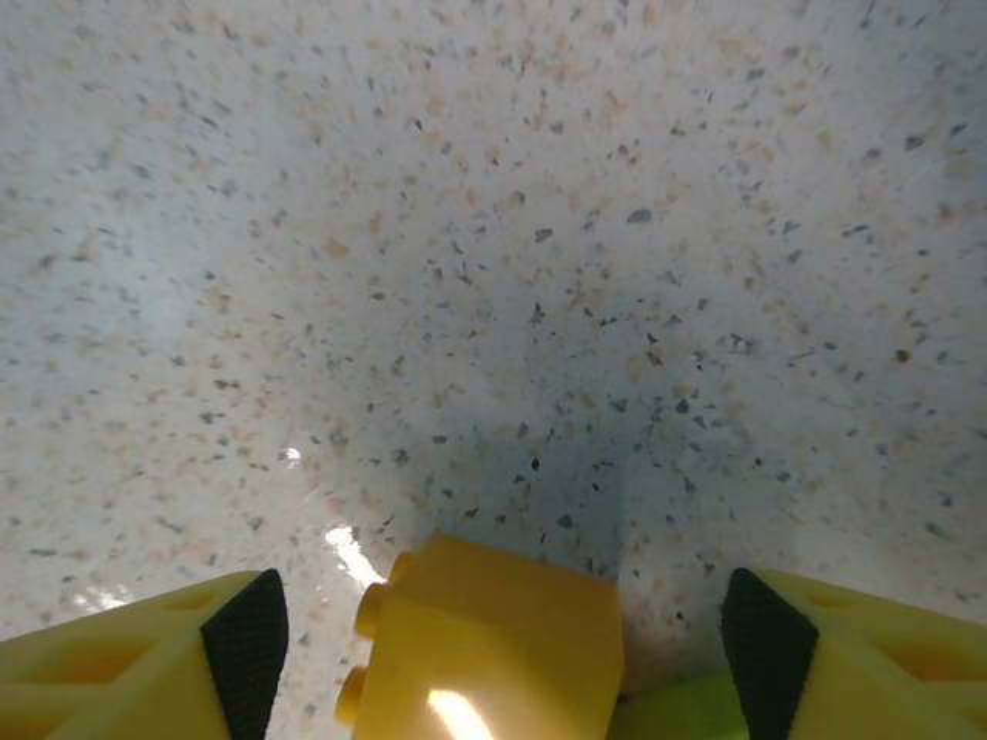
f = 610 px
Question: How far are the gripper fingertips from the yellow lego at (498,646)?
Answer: About 7 millimetres.

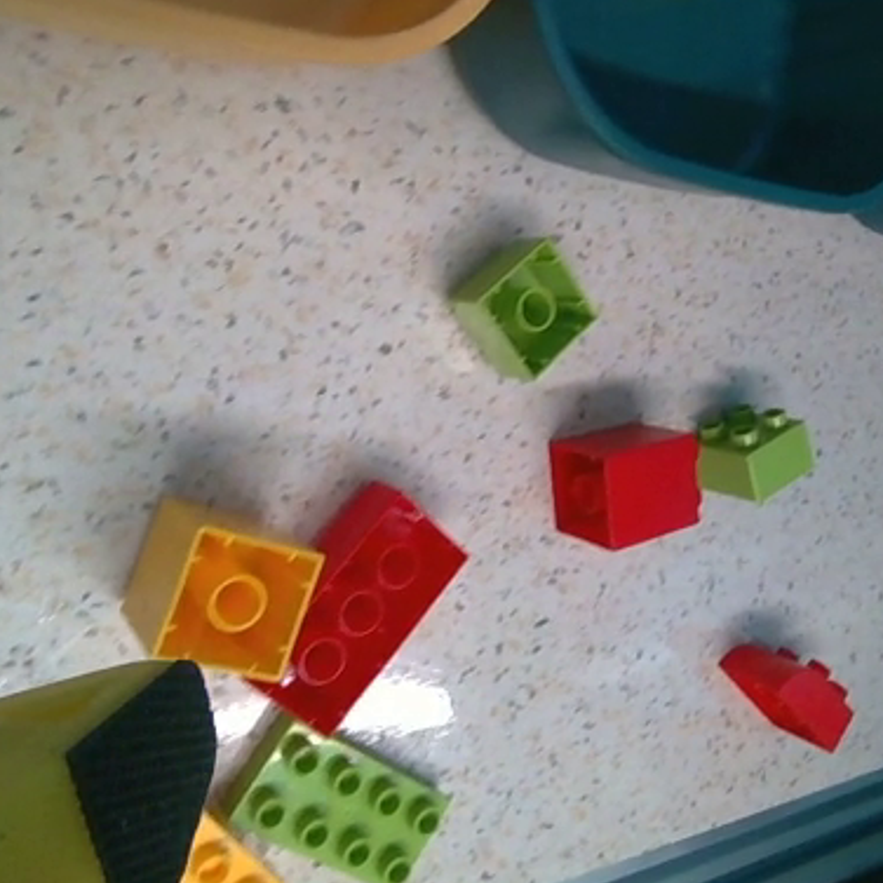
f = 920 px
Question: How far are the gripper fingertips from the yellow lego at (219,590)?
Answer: About 144 millimetres.

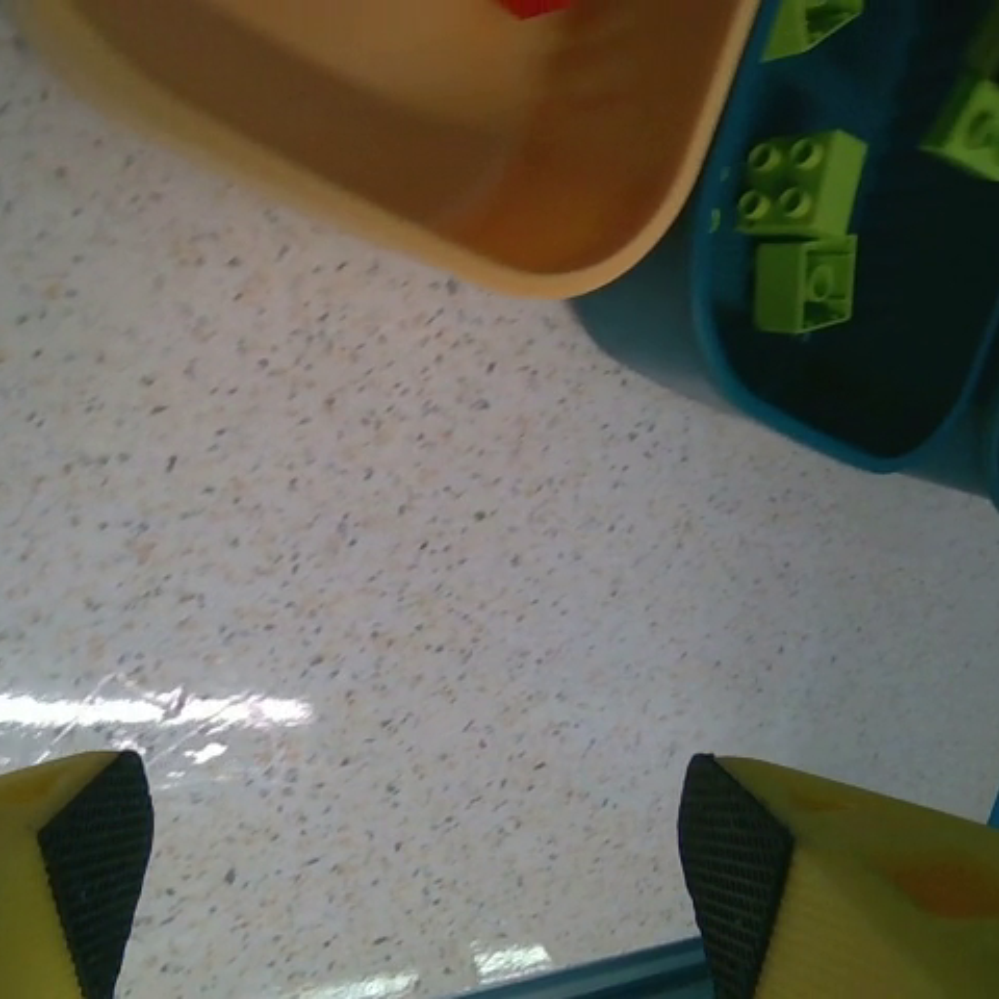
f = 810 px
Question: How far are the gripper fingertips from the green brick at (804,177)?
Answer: About 269 millimetres.

